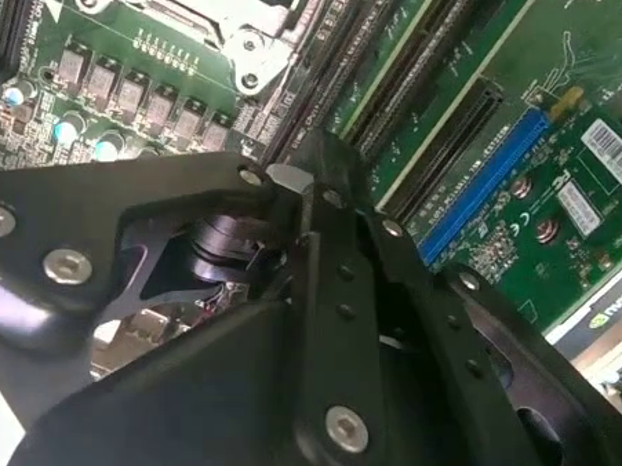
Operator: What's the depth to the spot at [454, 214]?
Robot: Roughly 19.3 cm.
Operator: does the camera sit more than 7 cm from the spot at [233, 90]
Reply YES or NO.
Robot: YES
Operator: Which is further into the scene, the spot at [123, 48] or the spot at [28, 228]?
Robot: My answer is the spot at [123, 48].
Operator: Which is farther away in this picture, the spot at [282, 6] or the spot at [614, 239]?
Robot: The spot at [282, 6], I'd say.
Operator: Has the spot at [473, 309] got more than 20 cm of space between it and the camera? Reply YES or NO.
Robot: NO
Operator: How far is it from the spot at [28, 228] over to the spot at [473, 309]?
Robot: Looks like 8.7 cm.
